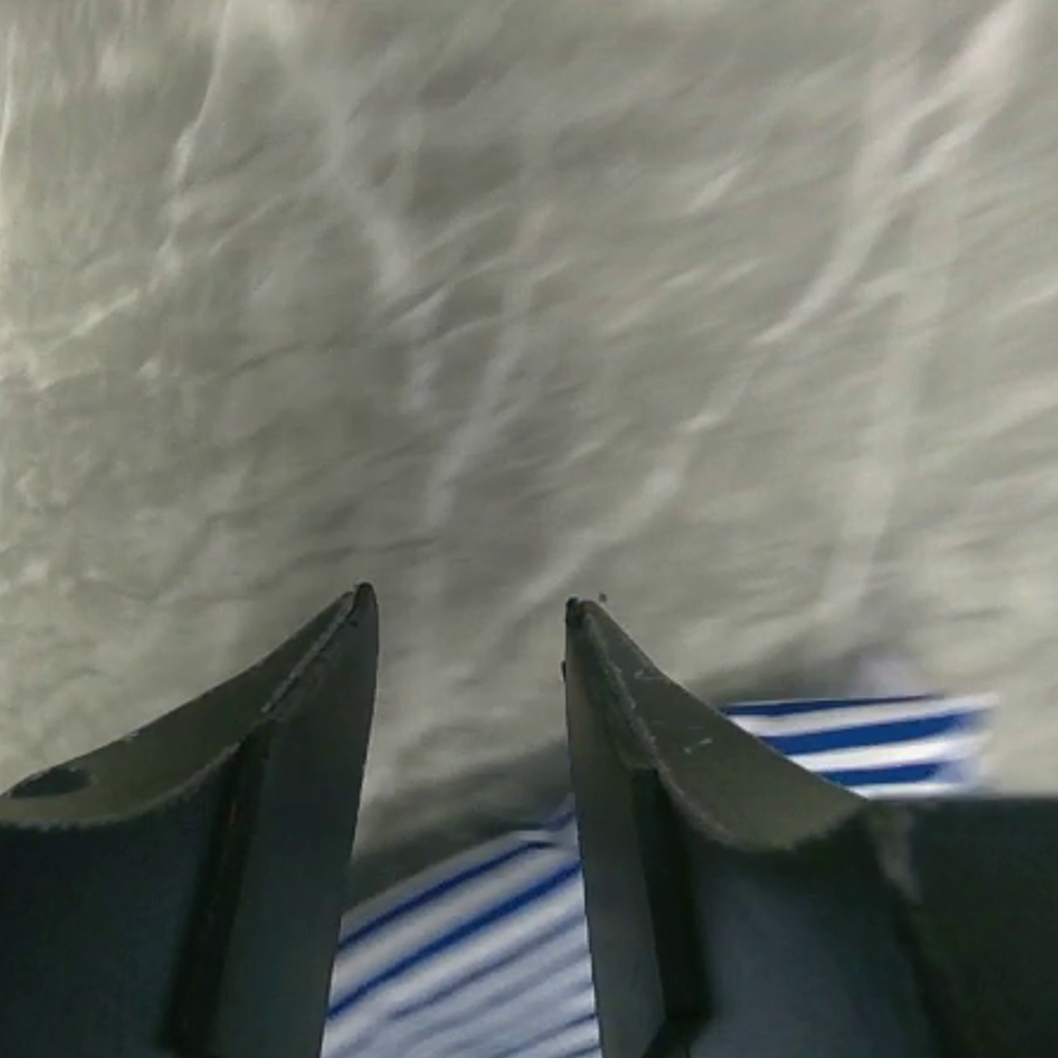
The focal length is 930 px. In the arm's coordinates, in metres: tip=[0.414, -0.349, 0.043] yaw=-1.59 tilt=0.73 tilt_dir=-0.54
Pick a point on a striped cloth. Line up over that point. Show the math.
Striped cloth: at (474, 1007)
Going straight down, the gripper lands at: (410, 560)
Error right in the image ≈ 0.010 m
Error up in the image ≈ -0.101 m
Image right, in the arm's axes = (cos(yaw), sin(yaw)) = (cos(-1.59), sin(-1.59)) = (-0.019, -1.000)
Image up, in the arm's axes = (-sin(yaw), cos(yaw)) = (1.000, -0.019)
Move = error right × image right + error up × image up = 0.010 × (-0.019, -1.000) + (-0.101) × (1.000, -0.019) = (-0.101, -0.008) m
Goal = tip + move = (0.414, -0.349) + (-0.101, -0.008) = (0.313, -0.357) m
Length of the move = √((-0.101)² + (-0.008)²) = 0.101 m
Lined up to begin with (within 0.02 m)? 0.101 ≥ 0.02, so no
